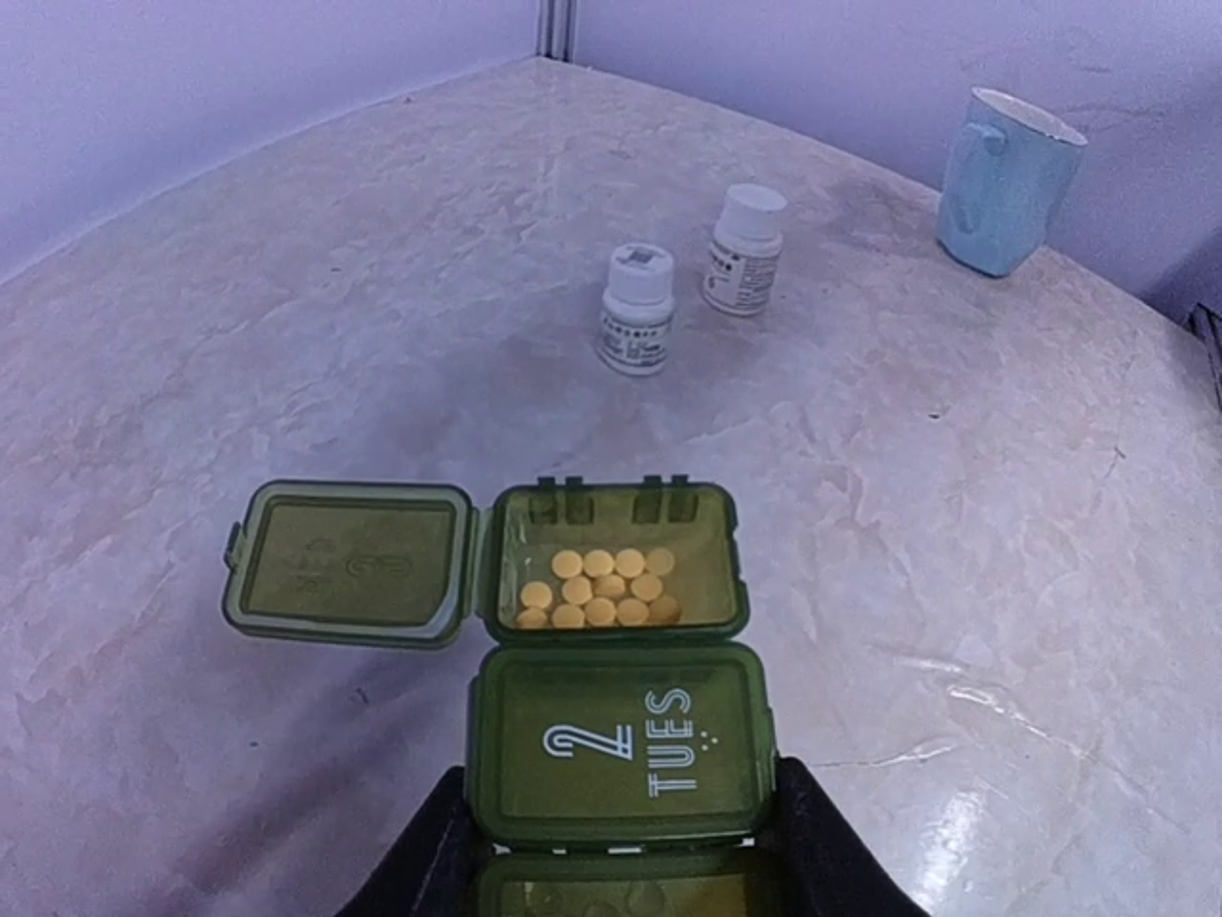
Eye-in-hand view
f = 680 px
Can you measure the pale blue mug at [1016, 157] to the white bottle at [745, 253]? Tell me briefly.
Straight line: 19.7 centimetres.
How far into the scene is the white bottle at [745, 253], counting from the camera? Tell me briefly.
Approximately 29.7 centimetres.
How broad is the white bottle at [745, 253]? Tell me briefly.
Probably around 3.1 centimetres.
Let's figure out how wide the cap at [642, 268] is. Tell me briefly.
2.5 centimetres, roughly.
Estimate the distance from the camera to the cap at [642, 268]. Tell me briefly.
Around 25.4 centimetres.
